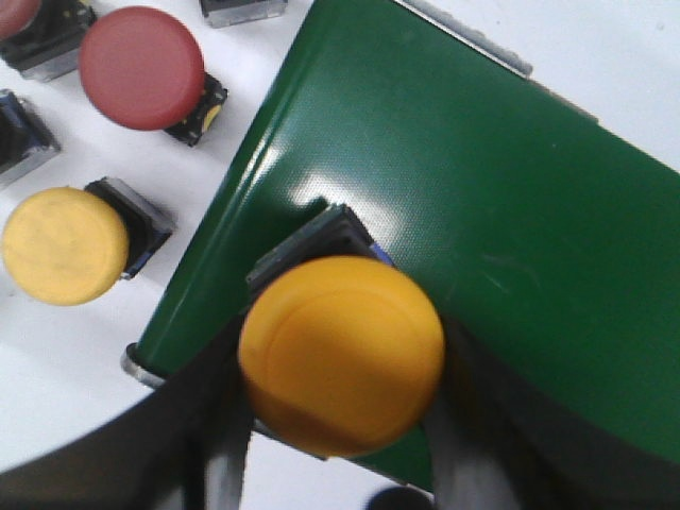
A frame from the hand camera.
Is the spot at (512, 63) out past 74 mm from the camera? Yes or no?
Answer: yes
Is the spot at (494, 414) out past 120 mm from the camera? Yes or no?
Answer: no
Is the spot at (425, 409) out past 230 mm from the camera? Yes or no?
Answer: no
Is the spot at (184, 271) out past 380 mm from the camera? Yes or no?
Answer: no
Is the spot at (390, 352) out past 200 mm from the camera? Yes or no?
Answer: no
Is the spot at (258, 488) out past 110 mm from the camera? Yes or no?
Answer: yes
